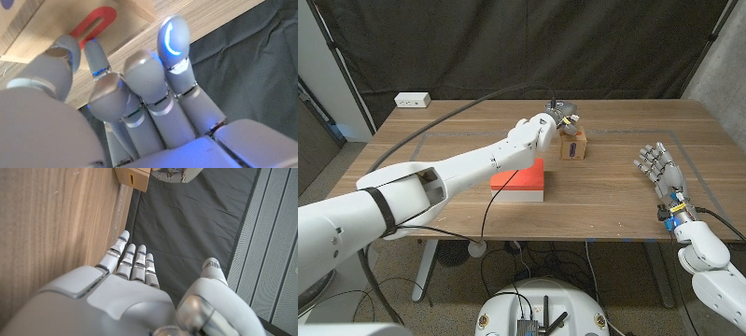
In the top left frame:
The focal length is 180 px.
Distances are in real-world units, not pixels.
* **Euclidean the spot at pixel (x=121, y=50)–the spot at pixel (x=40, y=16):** 0.279 metres.
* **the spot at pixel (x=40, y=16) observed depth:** 0.108 metres.
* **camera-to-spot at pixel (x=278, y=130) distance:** 0.400 metres.
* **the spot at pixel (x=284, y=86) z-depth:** 0.400 metres.
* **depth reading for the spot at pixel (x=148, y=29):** 0.354 metres.
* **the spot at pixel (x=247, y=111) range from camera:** 0.433 metres.
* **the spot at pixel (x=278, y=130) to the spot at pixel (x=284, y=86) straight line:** 0.091 metres.
